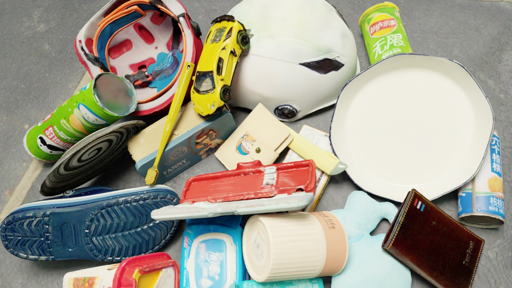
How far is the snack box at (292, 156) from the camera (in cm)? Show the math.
Edges: (304, 124), (311, 211)
Actual size ≈ 13.4 cm
Apparent size = √((311 - 304)² + (211 - 124)²) = 87 px
Focal length ≈ 370 px
Distance = focal length × actual size / apparent size = 370 × 13.4 / 87 = 57.0 cm
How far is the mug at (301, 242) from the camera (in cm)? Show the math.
Edges: (242, 250), (348, 241)
Actual size ≈ 13.6 cm
Apparent size = √((348 - 242)² + (250 - 241)²) = 106 px
Distance = focal length × actual size / apparent size = 370 × 13.6 / 106 = 47.5 cm
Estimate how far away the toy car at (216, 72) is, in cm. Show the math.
Edges: (236, 20), (200, 115)
Actual size ≈ 15.1 cm
Apparent size = √((236 - 200)² + (115 - 20)²) = 102 px
Distance = focal length × actual size / apparent size = 370 × 15.1 / 102 = 54.8 cm
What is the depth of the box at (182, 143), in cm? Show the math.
Edges: (135, 167), (229, 110)
Actual size ≈ 17.8 cm
Apparent size = √((229 - 135)² + (167 - 110)²) = 110 px
Distance = focal length × actual size / apparent size = 370 × 17.8 / 110 = 59.9 cm
